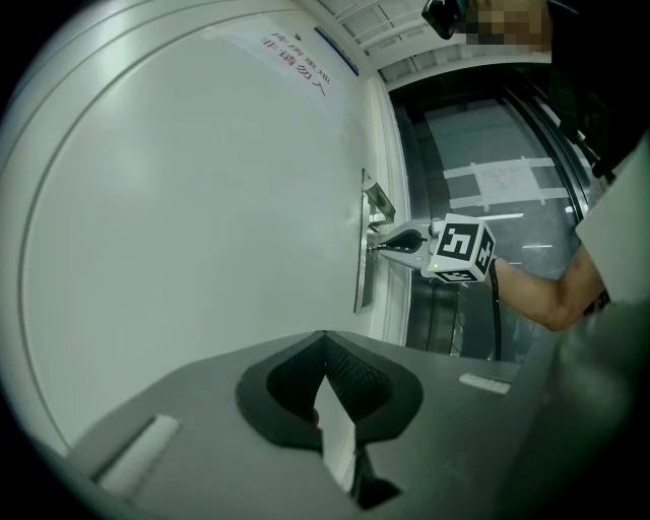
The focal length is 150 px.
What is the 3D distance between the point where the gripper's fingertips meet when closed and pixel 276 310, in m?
0.088

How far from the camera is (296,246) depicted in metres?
0.192

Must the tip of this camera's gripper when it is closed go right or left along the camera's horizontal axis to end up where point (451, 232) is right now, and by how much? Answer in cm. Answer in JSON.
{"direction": "right", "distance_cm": 16.9}

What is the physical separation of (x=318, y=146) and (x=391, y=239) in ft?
0.713

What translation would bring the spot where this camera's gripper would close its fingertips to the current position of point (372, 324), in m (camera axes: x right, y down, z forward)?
(0.101, 0.106, 0.225)

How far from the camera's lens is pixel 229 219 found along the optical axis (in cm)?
13.2

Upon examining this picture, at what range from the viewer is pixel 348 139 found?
303 mm

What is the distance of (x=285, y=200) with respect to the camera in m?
0.182

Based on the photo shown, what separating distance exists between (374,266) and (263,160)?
0.962ft

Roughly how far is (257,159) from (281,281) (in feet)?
0.479

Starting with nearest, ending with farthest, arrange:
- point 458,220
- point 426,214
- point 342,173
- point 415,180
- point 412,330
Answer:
point 458,220 < point 342,173 < point 412,330 < point 426,214 < point 415,180

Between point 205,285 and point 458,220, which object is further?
point 458,220

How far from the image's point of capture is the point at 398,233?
10.97 inches

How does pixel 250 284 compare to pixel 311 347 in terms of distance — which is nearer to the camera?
pixel 311 347

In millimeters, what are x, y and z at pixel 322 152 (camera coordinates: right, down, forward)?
(-6, -179, 235)

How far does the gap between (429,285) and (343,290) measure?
17.80 inches

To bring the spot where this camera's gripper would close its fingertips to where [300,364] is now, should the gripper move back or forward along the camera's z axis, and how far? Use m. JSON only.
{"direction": "back", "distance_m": 0.034}

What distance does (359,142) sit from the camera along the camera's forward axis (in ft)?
1.112

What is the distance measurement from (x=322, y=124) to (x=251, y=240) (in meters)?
0.258

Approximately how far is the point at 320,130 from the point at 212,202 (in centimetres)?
23.2

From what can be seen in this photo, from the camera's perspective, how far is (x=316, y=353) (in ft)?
0.296

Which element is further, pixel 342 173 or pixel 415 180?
pixel 415 180

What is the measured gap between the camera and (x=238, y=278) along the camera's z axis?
13.8 centimetres

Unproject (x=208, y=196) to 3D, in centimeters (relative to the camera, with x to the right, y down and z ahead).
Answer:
(-10.9, -5.6, 11.7)

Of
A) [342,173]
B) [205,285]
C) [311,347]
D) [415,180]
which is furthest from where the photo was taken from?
[415,180]

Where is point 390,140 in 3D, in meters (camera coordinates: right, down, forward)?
(0.232, -0.418, 0.449)

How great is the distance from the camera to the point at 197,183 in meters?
0.108
